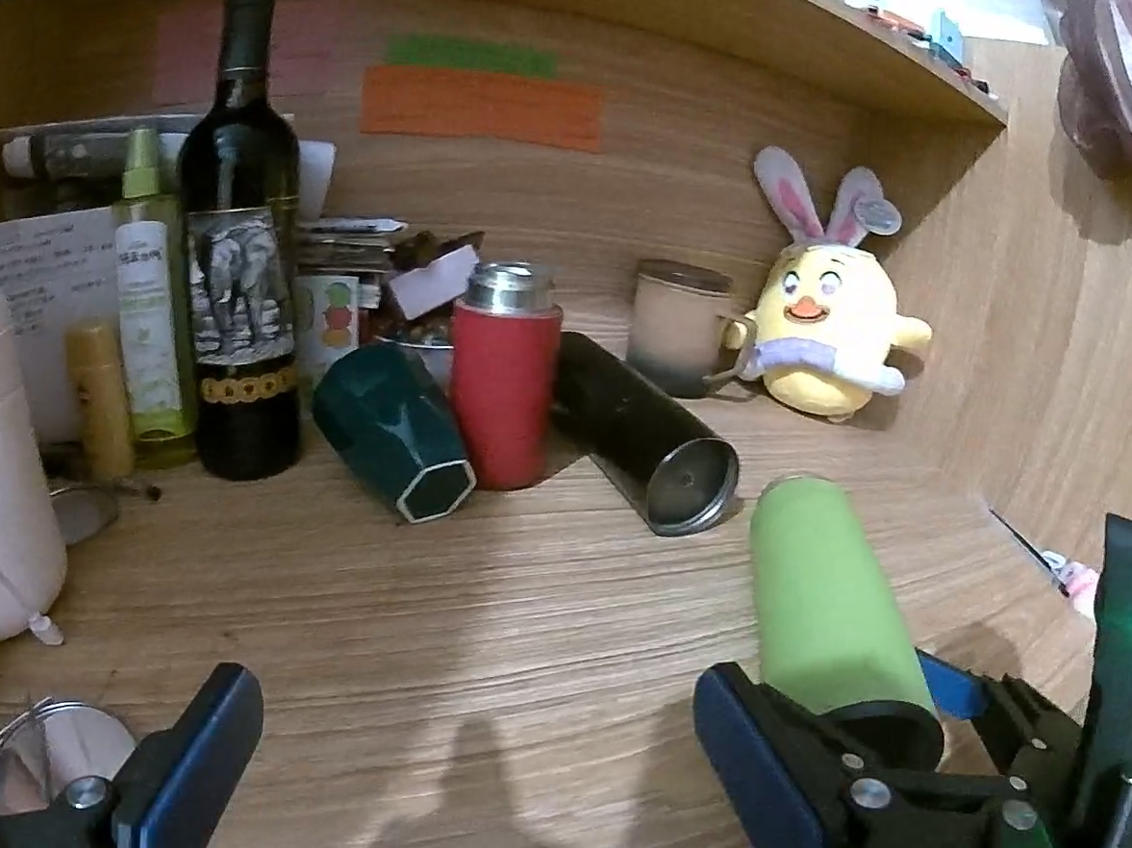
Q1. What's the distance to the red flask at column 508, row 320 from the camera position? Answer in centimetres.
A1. I'd estimate 29.4 cm.

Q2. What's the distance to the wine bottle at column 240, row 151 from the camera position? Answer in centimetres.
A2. I'd estimate 24.5 cm.

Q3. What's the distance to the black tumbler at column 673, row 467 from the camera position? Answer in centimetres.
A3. I'd estimate 30.3 cm.

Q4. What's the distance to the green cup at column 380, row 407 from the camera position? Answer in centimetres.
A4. I'd estimate 30.2 cm.

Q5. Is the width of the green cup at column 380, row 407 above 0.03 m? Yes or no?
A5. yes

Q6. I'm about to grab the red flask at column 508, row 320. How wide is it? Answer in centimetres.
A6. 5.5 cm or so.

